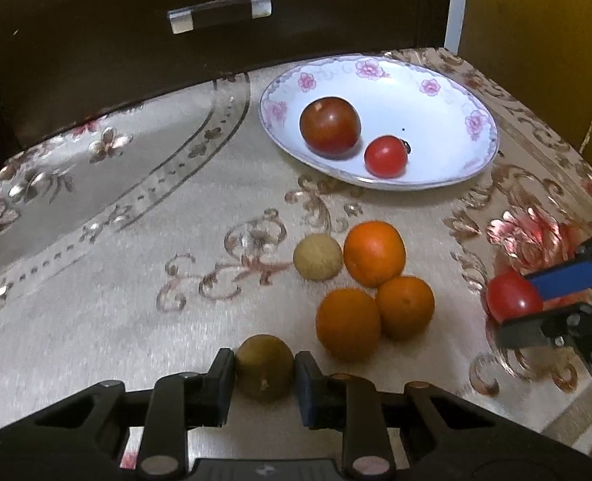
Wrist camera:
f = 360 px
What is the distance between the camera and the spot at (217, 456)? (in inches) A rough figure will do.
Somewhere near 5 inches.

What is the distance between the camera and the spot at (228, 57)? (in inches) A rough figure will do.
Somewhere near 12 inches.

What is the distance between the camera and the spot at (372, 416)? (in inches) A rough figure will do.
Somewhere near 3 inches.

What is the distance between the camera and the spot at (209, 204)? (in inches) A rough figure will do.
Somewhere near 9 inches.

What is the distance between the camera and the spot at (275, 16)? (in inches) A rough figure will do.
Somewhere near 12 inches.

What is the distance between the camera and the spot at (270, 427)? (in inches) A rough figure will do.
Somewhere near 6 inches.

